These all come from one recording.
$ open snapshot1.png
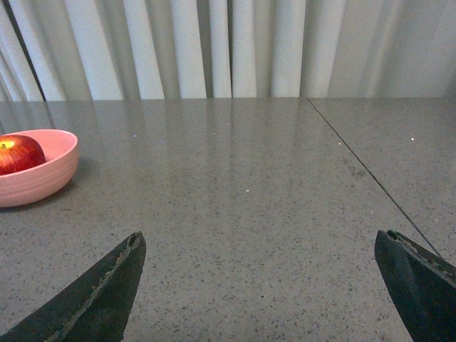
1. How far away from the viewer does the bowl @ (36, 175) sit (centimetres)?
29.6
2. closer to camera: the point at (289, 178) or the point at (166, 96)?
point at (289, 178)
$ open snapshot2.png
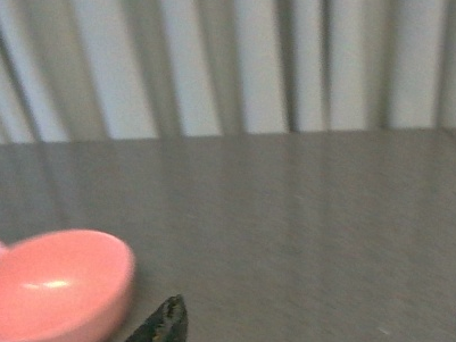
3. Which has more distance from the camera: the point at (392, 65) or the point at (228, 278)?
point at (392, 65)
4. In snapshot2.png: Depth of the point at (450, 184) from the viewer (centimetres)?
56.2
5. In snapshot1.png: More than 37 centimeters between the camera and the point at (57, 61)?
Yep.
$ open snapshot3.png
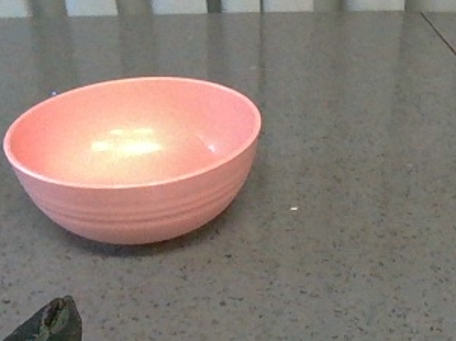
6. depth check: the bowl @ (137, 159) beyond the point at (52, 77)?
Nope.
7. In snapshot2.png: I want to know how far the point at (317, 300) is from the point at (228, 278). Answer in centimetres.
9.3
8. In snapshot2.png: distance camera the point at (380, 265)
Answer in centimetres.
43.5
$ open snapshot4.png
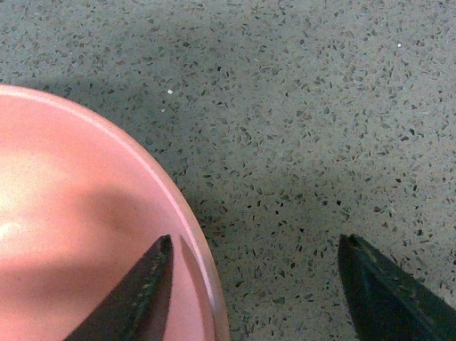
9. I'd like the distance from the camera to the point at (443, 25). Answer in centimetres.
16.6
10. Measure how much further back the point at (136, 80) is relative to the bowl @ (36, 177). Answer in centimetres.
3.9
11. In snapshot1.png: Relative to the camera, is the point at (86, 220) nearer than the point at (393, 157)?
Yep.
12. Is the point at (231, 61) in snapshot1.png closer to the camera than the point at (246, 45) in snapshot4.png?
Nope.
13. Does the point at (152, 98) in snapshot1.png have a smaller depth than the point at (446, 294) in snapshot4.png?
Nope.
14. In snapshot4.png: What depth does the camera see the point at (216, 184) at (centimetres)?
14.5
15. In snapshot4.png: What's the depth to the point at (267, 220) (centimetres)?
14.0
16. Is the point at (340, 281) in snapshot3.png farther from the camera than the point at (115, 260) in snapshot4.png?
Yep.
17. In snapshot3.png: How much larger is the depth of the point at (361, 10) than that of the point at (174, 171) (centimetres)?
34.9
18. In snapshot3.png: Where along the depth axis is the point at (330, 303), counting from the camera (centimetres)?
28.4
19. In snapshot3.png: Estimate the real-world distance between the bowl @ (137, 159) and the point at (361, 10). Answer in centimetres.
45.1
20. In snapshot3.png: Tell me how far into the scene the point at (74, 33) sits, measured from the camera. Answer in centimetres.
67.0
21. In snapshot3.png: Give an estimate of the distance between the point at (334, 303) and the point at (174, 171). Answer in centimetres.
14.6
